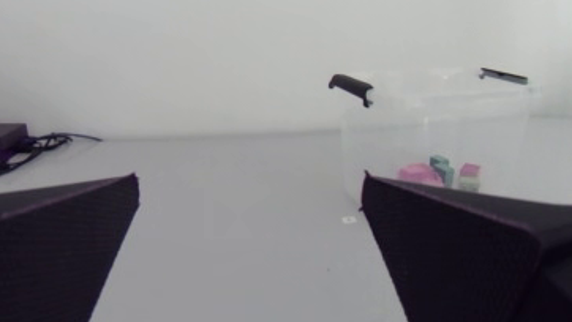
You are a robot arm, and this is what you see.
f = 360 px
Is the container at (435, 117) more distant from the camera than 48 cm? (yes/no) No
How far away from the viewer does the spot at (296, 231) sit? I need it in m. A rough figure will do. Roughly 0.45 m.
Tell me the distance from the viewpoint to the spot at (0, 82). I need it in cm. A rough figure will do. Maybe 68 cm.
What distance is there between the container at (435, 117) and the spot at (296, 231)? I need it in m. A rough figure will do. About 0.22 m.
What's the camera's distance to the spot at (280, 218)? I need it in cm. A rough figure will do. Around 48 cm.
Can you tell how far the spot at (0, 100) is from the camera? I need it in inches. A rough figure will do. Around 27 in.
